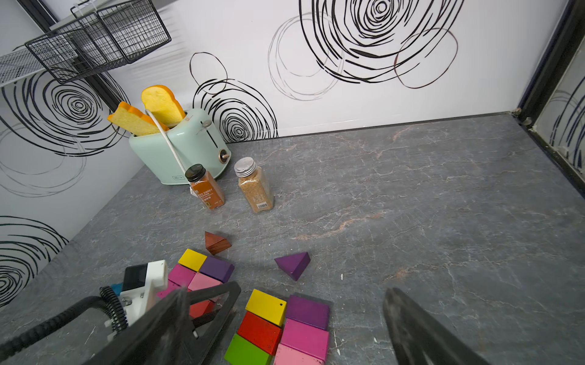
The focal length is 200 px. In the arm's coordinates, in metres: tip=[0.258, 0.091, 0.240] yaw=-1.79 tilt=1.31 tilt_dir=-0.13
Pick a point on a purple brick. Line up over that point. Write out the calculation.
Purple brick: pixel (308, 311)
Where the gripper would land: below the picture
Offset right in the picture: about -0.041 m
Offset up in the picture: about 0.064 m
Picture right, in the arm's axes = (cos(yaw), sin(yaw)) = (cos(-1.79), sin(-1.79)) = (-0.217, -0.976)
Picture up, in the arm's axes = (-sin(yaw), cos(yaw)) = (0.976, -0.217)
Move = offset right * picture right + offset up * picture up = -0.041 * (-0.217, -0.976) + 0.064 * (0.976, -0.217) = (0.071, 0.026) m
Target = tip + move = (0.258, 0.091) + (0.071, 0.026) = (0.329, 0.117) m
Distance to move = sqrt(0.071^2 + 0.026^2) = 0.076 m
Lined up before moving (within 0.02 m)? 0.076 >= 0.02, so no
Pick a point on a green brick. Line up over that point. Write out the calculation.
Green brick: pixel (246, 352)
Where the gripper would land: below the picture
Offset right in the picture: about -0.129 m
Offset up in the picture: about 0.022 m
Picture right, in the arm's axes = (cos(yaw), sin(yaw)) = (cos(-1.79), sin(-1.79)) = (-0.217, -0.976)
Picture up, in the arm's axes = (-sin(yaw), cos(yaw)) = (0.976, -0.217)
Move = offset right * picture right + offset up * picture up = -0.129 * (-0.217, -0.976) + 0.022 * (0.976, -0.217) = (0.049, 0.121) m
Target = tip + move = (0.258, 0.091) + (0.049, 0.121) = (0.307, 0.212) m
Distance to move = sqrt(0.049^2 + 0.121^2) = 0.131 m
Lined up before moving (within 0.02 m)? 0.131 >= 0.02, so no
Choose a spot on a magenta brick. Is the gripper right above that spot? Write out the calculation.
Magenta brick: pixel (304, 337)
Where the gripper would land: below the picture
Offset right in the picture: about -0.048 m
Offset up in the picture: about 0.034 m
Picture right, in the arm's axes = (cos(yaw), sin(yaw)) = (cos(-1.79), sin(-1.79)) = (-0.217, -0.976)
Picture up, in the arm's axes = (-sin(yaw), cos(yaw)) = (0.976, -0.217)
Move = offset right * picture right + offset up * picture up = -0.048 * (-0.217, -0.976) + 0.034 * (0.976, -0.217) = (0.044, 0.039) m
Target = tip + move = (0.258, 0.091) + (0.044, 0.039) = (0.302, 0.130) m
Distance to move = sqrt(0.044^2 + 0.039^2) = 0.059 m
Lined up (within 0.02 m)? 0.059 >= 0.02, so no
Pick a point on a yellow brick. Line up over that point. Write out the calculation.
Yellow brick: pixel (266, 307)
Where the gripper would land: below the picture
Offset right in the picture: about -0.104 m
Offset up in the picture: about 0.074 m
Picture right, in the arm's axes = (cos(yaw), sin(yaw)) = (cos(-1.79), sin(-1.79)) = (-0.217, -0.976)
Picture up, in the arm's axes = (-sin(yaw), cos(yaw)) = (0.976, -0.217)
Move = offset right * picture right + offset up * picture up = -0.104 * (-0.217, -0.976) + 0.074 * (0.976, -0.217) = (0.095, 0.085) m
Target = tip + move = (0.258, 0.091) + (0.095, 0.085) = (0.353, 0.176) m
Distance to move = sqrt(0.095^2 + 0.085^2) = 0.127 m
Lined up before moving (within 0.02 m)? 0.127 >= 0.02, so no
